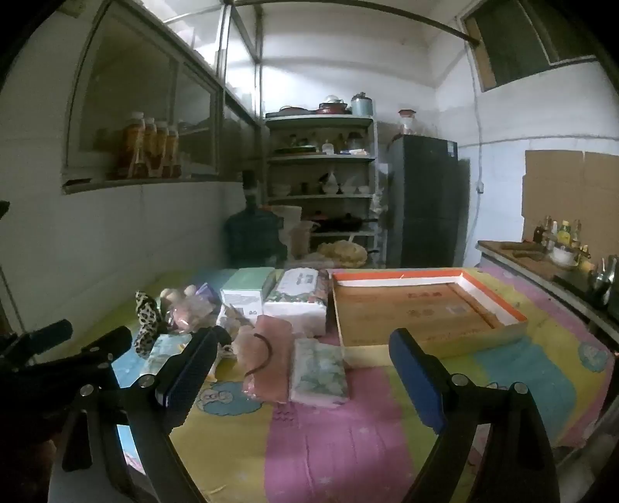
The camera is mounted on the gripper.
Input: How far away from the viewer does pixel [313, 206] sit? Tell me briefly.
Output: Close to 2.26m.
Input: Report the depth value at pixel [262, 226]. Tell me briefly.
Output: Somewhere near 1.10m.
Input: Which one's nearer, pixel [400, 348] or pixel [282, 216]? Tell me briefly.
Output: Pixel [400, 348] is closer to the camera.
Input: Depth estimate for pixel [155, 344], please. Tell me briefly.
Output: Estimated at 0.24m.
